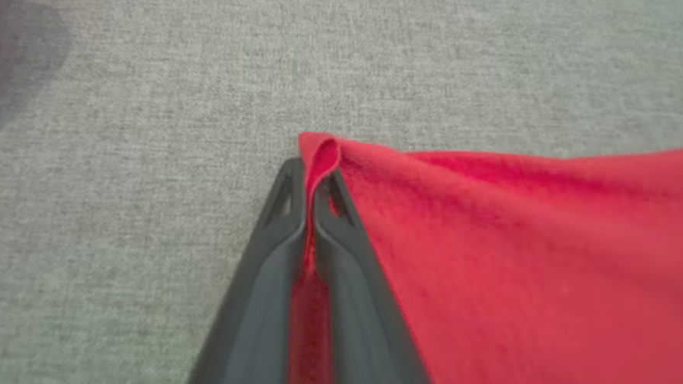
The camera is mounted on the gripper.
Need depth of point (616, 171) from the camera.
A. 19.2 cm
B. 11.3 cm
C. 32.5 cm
B.
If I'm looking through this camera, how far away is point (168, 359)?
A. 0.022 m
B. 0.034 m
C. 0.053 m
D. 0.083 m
D.
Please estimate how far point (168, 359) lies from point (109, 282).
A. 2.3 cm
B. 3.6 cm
A.
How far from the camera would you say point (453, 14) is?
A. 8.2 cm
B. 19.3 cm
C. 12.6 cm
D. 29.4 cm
C.
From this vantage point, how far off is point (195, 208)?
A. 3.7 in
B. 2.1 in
A.
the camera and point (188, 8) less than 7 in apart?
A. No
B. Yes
B.
